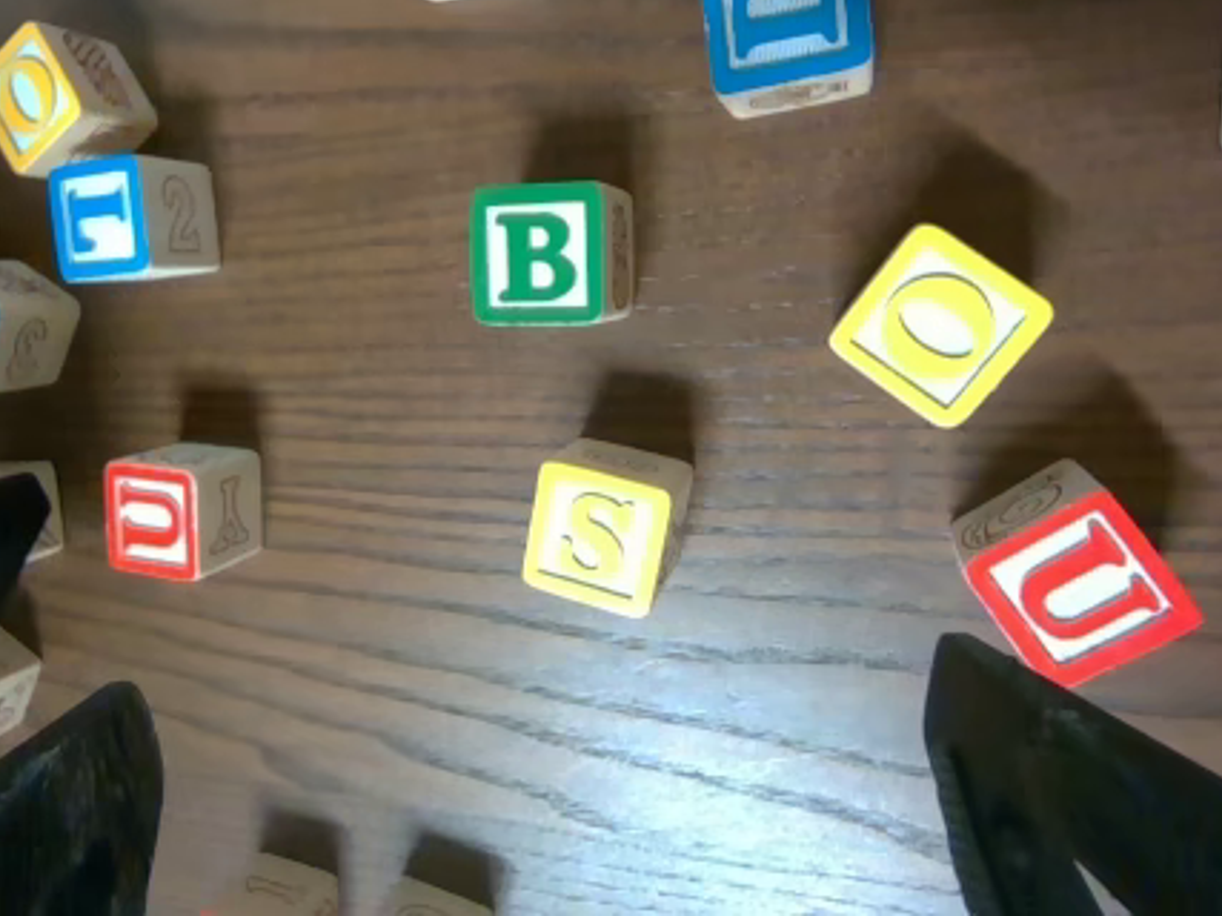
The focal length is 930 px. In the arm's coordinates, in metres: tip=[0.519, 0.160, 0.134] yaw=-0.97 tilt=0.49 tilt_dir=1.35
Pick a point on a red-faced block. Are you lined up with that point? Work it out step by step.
Red-faced block: at (1083, 596)
Where the gripper would land: (710, 501)
Offset right in the picture ≈ 0.073 m
Offset up in the picture ≈ -0.008 m
Picture right, in the arm's axes = (cos(yaw), sin(yaw)) = (cos(-0.97), sin(-0.97)) = (0.565, -0.825)
Picture up, in the arm's axes = (-sin(yaw), cos(yaw)) = (0.825, 0.565)
Move = offset right * picture right + offset up * picture up = 0.073 * (0.565, -0.825) + (-0.008) * (0.825, 0.565) = (0.035, -0.065) m
Target = tip + move = (0.519, 0.160) + (0.035, -0.065) = (0.554, 0.095) m
Length of the move = sqrt(0.035^2 + (-0.065)^2) = 0.074 m
Lined up (within 0.02 m)? 0.074 >= 0.02, so no
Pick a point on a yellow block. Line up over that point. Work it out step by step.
Yellow block: at (599, 530)
Where the gripper would land: (710, 501)
Offset right in the picture ≈ -0.020 m
Offset up in the picture ≈ -0.002 m
Picture right, in the arm's axes = (cos(yaw), sin(yaw)) = (cos(-0.97), sin(-0.97)) = (0.565, -0.825)
Picture up, in the arm's axes = (-sin(yaw), cos(yaw)) = (0.825, 0.565)
Move = offset right * picture right + offset up * picture up = -0.020 * (0.565, -0.825) + (-0.002) * (0.825, 0.565) = (-0.013, 0.015) m
Target = tip + move = (0.519, 0.160) + (-0.013, 0.015) = (0.506, 0.175) m
Length of the move = sqrt((-0.013)^2 + 0.015^2) = 0.01985 m
Already lined up (within 0.02 m)? 0.01985 < 0.02, so yes
